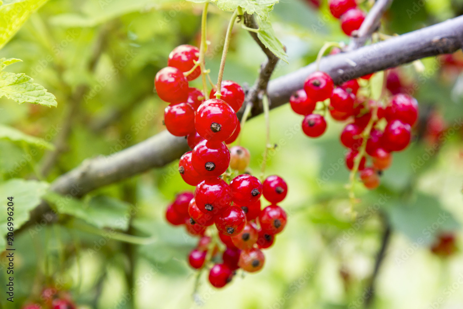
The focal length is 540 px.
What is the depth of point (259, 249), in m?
0.139
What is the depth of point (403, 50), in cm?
13.5
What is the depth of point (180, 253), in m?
0.204
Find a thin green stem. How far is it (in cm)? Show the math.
Location: (224, 53)
Edge pixels: (216, 97), (234, 9)
Apparent size = sqrt((234 - 216)^2 + (97 - 9)^2) = 90 px
Real size: about 1.9 cm
Distance = focal length * real size / apparent size = 540 * 1.9 / 90 = 11.4 cm
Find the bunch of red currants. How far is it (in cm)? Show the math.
Location: (217, 175)
Edge pixels: (180, 45), (245, 269)
Apparent size = sqrt((245 - 180)^2 + (269 - 45)^2) = 233 px
Real size: about 5.4 cm
Distance = focal length * real size / apparent size = 540 * 5.4 / 233 = 12.5 cm
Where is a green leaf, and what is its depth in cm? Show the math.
Location: (94, 210)
Edge pixels: (44, 198), (129, 218)
Apparent size = sqrt((129 - 44)^2 + (218 - 198)^2) = 87 px
Real size: about 2.7 cm
Distance = focal length * real size / apparent size = 540 * 2.7 / 87 = 16.8 cm
